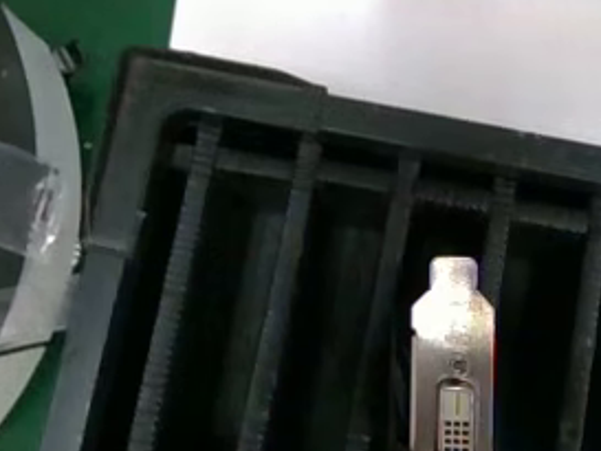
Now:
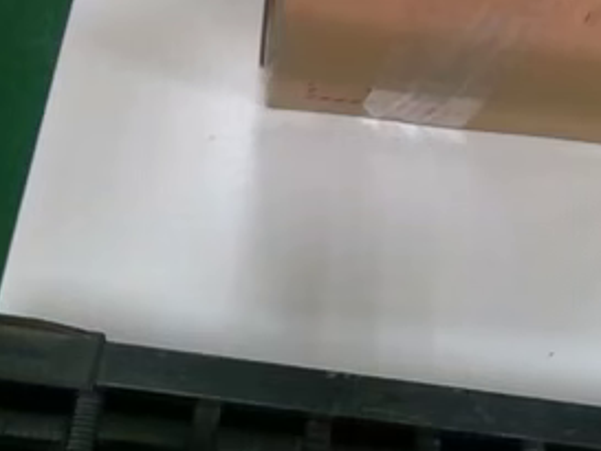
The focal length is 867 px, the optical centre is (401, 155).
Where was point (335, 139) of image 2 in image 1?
out of view
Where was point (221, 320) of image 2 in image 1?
hidden
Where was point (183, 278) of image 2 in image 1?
[322, 77]
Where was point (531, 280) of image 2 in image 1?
out of view
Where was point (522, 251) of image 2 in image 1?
out of view
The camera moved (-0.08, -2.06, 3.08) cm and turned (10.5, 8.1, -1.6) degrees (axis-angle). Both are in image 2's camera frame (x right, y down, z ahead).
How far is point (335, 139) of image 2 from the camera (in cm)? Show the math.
In image 1: out of view, so can't triangulate
Depth ≈ 48.0 cm
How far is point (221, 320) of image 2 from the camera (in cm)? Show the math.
In image 1: hidden, so can't triangulate
Depth ≈ 43.3 cm
